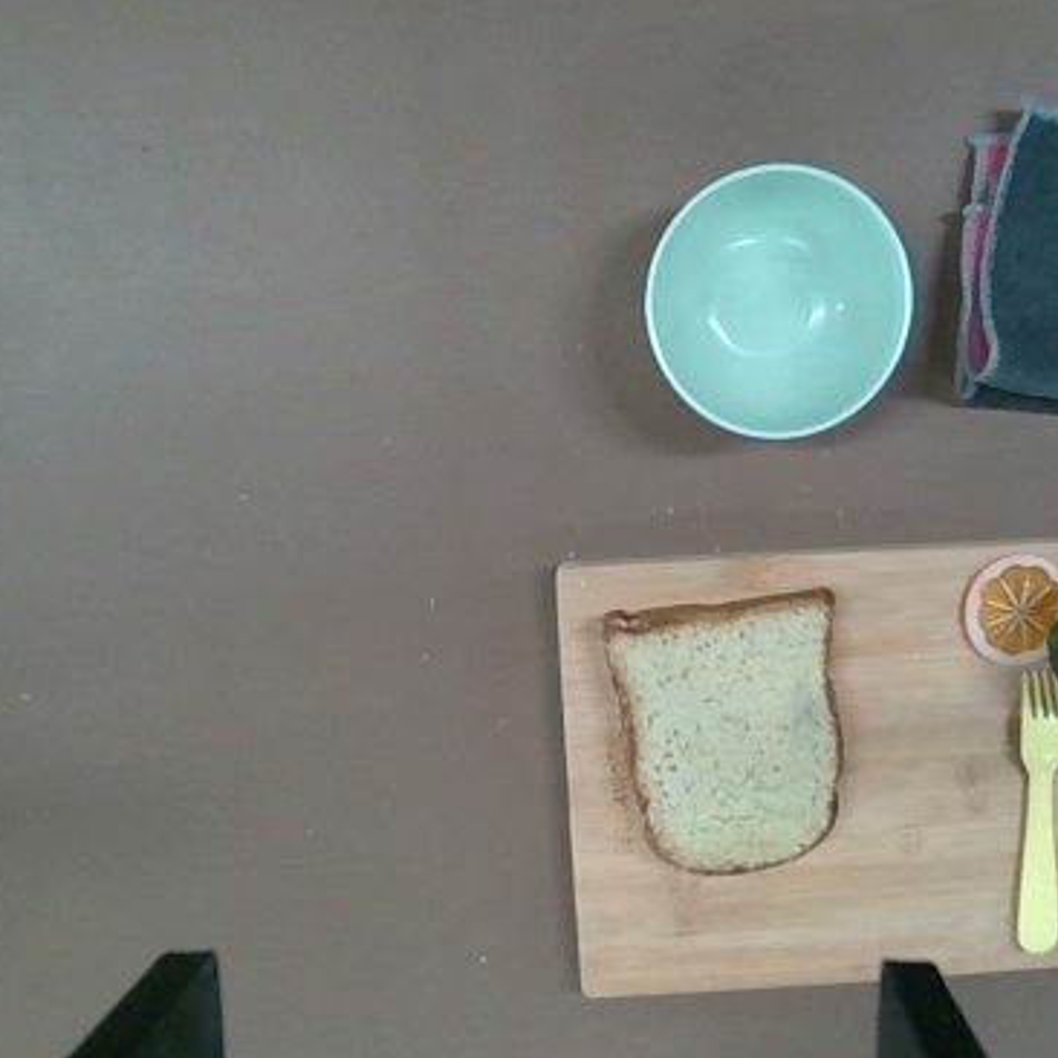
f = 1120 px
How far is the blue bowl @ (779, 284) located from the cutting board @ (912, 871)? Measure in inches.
12.3 in
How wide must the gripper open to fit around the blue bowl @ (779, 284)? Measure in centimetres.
12.0 cm
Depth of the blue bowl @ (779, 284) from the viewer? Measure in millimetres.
537 mm
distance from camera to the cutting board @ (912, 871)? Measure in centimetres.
59.7 cm
